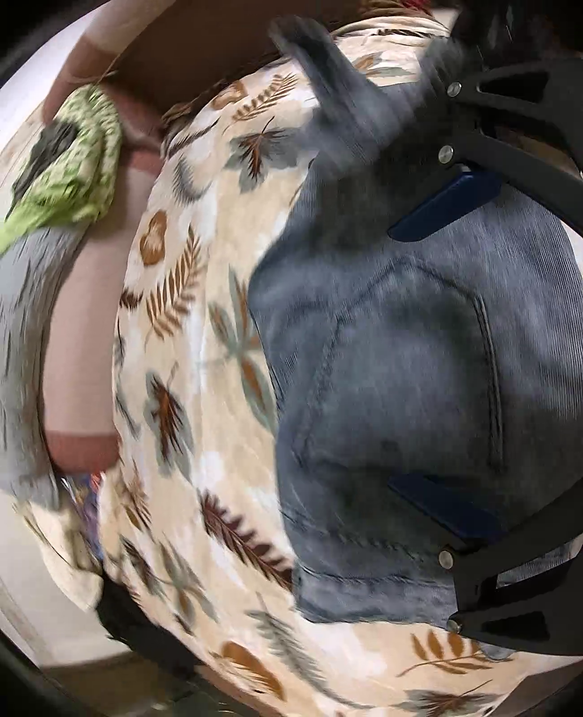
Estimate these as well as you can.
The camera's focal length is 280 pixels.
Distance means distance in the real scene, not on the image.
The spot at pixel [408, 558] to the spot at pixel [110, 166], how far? Estimated: 75.0 cm.
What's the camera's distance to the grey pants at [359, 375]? Close to 15.7 cm.
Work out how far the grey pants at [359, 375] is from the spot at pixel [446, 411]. Roughly 5.4 cm in a straight line.
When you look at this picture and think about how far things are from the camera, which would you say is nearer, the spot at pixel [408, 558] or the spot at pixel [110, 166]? The nearer one is the spot at pixel [408, 558].
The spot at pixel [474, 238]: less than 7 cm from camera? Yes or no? no
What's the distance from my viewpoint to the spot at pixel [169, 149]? 49.8 cm.
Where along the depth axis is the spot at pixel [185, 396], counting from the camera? It's 29.7 cm away.
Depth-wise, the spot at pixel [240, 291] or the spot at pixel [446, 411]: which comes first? Closer: the spot at pixel [446, 411]
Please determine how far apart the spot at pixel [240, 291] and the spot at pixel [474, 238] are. Looks like 21.7 cm.
